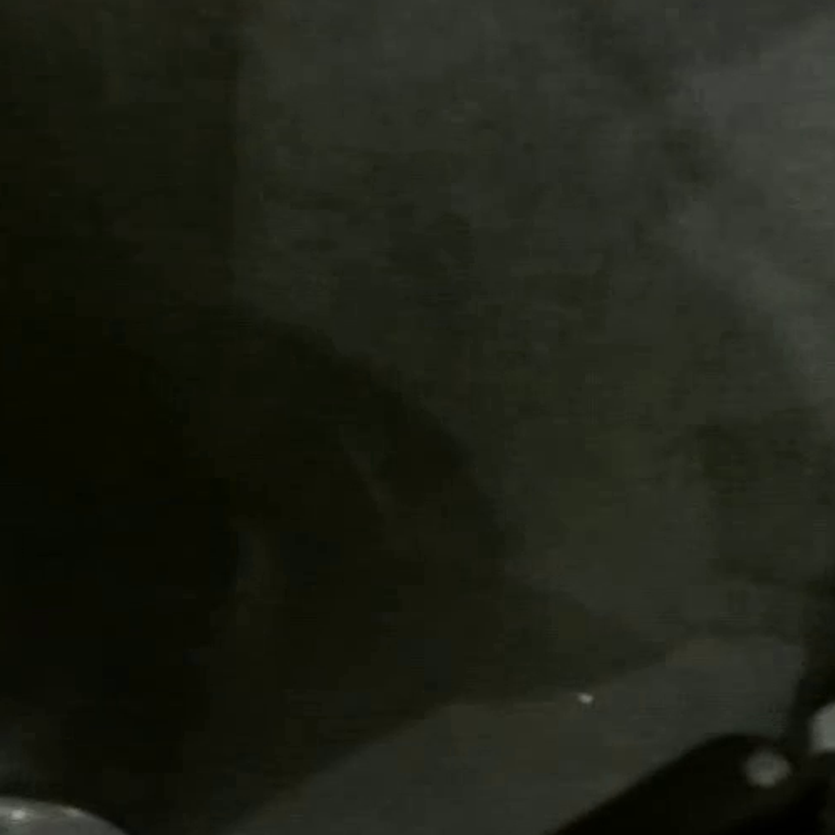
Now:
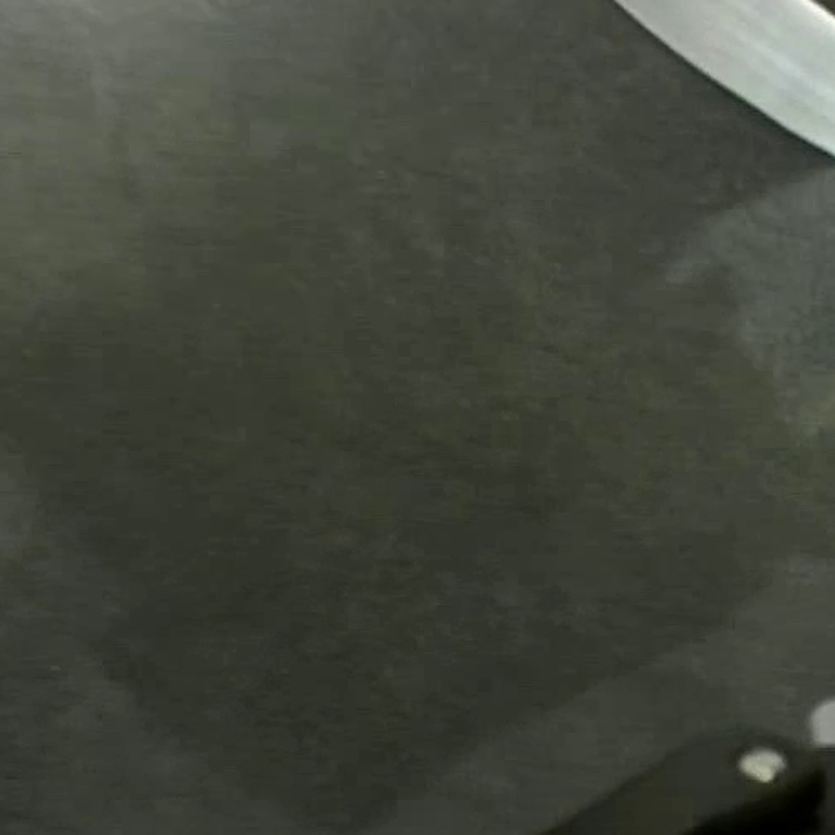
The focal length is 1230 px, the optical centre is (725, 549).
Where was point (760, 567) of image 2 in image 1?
out of view
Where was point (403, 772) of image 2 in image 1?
out of view
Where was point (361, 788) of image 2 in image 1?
out of view
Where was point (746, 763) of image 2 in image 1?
on the gripper
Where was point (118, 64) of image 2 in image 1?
out of view
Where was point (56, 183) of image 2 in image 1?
out of view
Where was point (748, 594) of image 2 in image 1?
out of view
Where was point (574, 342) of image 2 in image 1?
out of view
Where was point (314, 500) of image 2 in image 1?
out of view
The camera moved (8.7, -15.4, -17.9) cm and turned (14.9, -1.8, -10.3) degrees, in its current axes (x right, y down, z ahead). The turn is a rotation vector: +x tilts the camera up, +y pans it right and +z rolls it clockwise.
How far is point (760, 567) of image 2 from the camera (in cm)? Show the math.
Same point in image 1: out of view, so can't triangulate
Depth ≈ 24.4 cm
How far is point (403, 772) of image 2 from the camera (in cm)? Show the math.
Same point in image 1: out of view, so can't triangulate
Depth ≈ 27.0 cm
